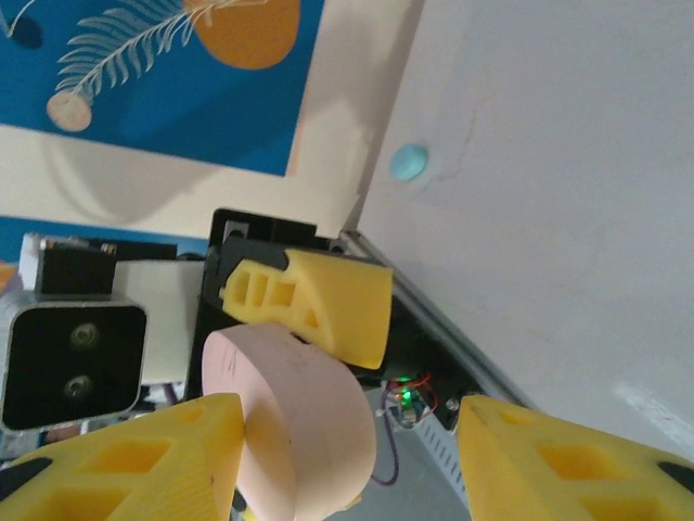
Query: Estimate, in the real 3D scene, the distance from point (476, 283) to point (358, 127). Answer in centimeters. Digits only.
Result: 37.1
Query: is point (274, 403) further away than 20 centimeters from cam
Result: no
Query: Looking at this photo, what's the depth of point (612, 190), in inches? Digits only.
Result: 13.2
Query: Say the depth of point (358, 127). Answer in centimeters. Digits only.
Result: 71.2
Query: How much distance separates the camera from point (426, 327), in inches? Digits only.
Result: 20.7
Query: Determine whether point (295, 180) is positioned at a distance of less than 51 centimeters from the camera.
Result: no
